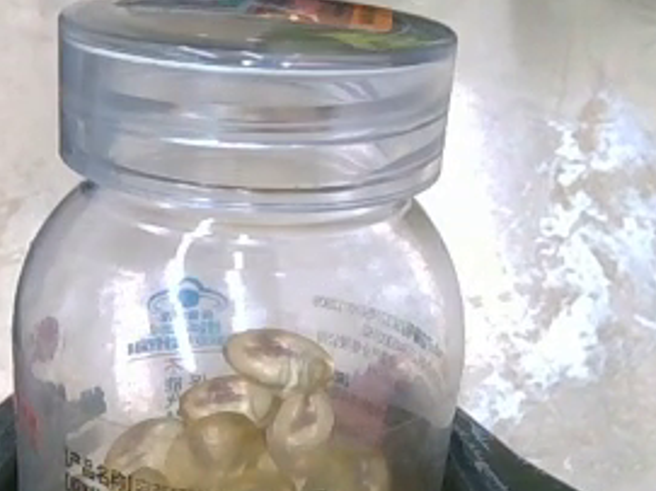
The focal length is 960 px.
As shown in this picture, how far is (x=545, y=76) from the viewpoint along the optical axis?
13.72 inches

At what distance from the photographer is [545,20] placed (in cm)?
35.7

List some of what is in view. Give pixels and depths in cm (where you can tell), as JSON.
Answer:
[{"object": "pills", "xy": [252, 470], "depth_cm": 8.9}, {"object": "clear pill bottle", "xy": [243, 424]}]

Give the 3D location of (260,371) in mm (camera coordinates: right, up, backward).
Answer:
(-6, -12, -87)

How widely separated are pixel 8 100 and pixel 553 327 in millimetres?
217

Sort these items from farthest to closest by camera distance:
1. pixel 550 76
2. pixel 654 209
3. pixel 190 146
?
pixel 550 76 → pixel 654 209 → pixel 190 146

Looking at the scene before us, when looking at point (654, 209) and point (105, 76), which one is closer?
point (105, 76)

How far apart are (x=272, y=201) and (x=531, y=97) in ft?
0.899

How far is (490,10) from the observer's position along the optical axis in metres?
0.360

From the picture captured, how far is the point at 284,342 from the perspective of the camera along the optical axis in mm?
88

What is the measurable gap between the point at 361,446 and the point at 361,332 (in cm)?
1.2

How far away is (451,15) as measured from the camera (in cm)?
36.1

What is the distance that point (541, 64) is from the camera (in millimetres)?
351

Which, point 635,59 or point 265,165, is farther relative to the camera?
point 635,59

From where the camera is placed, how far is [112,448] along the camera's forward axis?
90mm

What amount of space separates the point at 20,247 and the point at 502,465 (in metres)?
0.263

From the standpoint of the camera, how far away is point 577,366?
308 mm

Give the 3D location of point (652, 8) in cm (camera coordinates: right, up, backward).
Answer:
(11.5, 8.5, -35.7)
